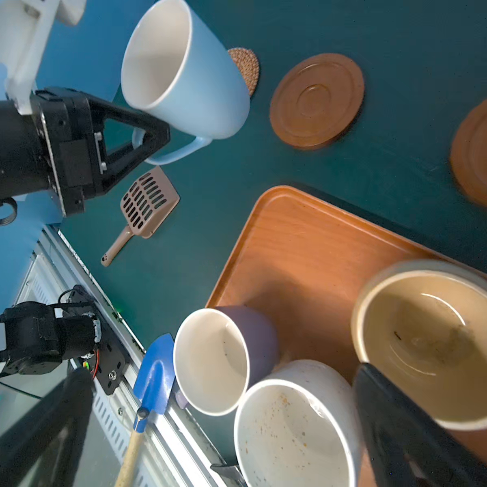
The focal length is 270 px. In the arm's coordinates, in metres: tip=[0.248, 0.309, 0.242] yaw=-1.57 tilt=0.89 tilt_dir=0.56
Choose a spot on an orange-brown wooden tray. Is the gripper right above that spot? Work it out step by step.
Orange-brown wooden tray: at (308, 252)
Going straight down, the gripper lands at: (336, 327)
Offset right in the picture ≈ -0.022 m
Offset up in the picture ≈ 0.074 m
Picture right, in the arm's axes = (cos(yaw), sin(yaw)) = (cos(-1.57), sin(-1.57)) = (0.001, -1.000)
Picture up, in the arm's axes = (-sin(yaw), cos(yaw)) = (1.000, 0.001)
Move = offset right · picture right + offset up · picture up = -0.022 · (0.001, -1.000) + 0.074 · (1.000, 0.001) = (0.074, 0.022) m
Target = tip + move = (0.248, 0.309) + (0.074, 0.022) = (0.322, 0.331) m
Length of the move = √(0.074² + 0.022²) = 0.077 m
Lined up (within 0.02 m)? 0.077 ≥ 0.02, so no
